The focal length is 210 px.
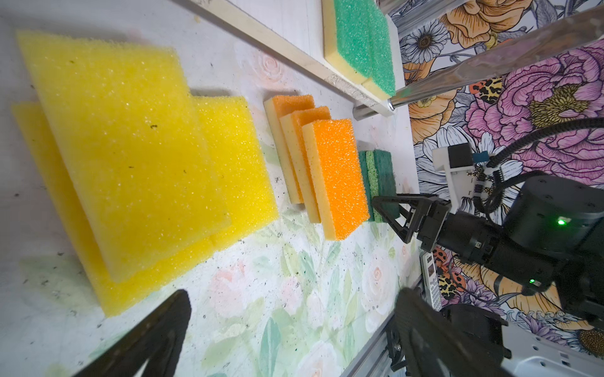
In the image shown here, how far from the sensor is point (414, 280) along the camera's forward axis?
0.530 meters

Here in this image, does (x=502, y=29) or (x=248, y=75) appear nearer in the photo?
(x=248, y=75)

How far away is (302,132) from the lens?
0.220 metres

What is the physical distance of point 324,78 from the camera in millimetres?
242

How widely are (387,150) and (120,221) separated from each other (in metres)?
0.508

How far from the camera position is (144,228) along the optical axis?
4.50 inches

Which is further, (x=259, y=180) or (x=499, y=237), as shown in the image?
(x=499, y=237)

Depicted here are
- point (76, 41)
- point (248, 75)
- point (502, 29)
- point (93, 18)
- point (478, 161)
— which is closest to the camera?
point (76, 41)

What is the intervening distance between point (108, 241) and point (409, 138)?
71.1cm

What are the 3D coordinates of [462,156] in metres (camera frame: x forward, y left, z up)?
(0.292, -0.232, 0.032)

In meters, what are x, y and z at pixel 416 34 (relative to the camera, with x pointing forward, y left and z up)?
(0.708, -0.410, 0.461)

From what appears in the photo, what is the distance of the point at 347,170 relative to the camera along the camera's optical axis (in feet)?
0.771

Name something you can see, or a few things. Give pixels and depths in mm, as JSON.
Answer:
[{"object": "yellow sponges", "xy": [131, 156], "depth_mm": 114}]

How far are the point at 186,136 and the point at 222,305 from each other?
13.6cm

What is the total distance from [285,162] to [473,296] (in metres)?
0.755

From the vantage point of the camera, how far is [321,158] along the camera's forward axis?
8.21 inches

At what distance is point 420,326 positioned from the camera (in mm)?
79

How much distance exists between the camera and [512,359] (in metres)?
0.311
